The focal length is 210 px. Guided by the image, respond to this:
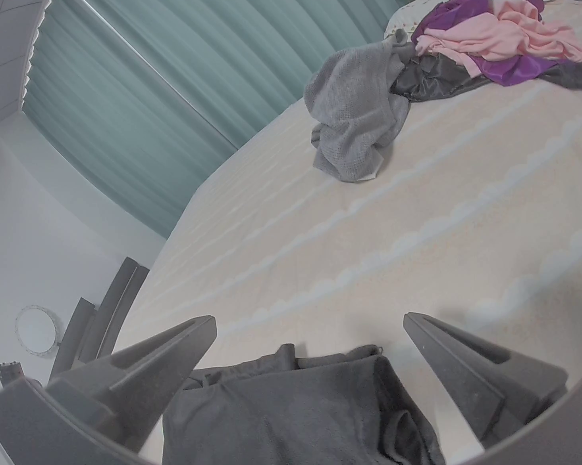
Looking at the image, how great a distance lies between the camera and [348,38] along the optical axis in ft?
2.996

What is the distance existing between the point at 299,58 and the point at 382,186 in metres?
1.327

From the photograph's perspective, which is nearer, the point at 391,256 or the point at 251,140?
the point at 391,256

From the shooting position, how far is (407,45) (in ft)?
0.747

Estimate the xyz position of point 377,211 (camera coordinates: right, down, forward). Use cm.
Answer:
(8.7, -2.1, 19.6)

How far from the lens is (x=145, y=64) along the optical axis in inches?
39.89

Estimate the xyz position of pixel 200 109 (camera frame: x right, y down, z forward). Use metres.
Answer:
(-0.684, -0.893, 1.297)

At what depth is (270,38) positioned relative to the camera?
0.946 metres

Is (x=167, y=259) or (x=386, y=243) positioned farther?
(x=167, y=259)

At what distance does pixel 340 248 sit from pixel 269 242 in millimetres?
126

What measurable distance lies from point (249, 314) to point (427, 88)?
0.397 meters

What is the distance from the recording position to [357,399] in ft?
0.330

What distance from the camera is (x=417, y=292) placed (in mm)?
128

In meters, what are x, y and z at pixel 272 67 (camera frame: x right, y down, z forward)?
(-0.132, -1.050, 1.084)

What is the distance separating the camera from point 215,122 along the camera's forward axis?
1.374 meters

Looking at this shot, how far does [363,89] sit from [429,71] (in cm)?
12.5

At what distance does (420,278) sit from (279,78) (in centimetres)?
145.2

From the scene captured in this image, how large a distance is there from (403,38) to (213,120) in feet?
4.800

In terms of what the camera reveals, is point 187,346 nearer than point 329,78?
Yes

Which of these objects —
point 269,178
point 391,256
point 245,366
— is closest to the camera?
point 391,256

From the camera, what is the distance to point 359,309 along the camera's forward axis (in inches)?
6.03

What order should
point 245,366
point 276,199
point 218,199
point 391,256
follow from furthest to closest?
point 218,199, point 276,199, point 245,366, point 391,256

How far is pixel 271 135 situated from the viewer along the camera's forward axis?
0.784 meters
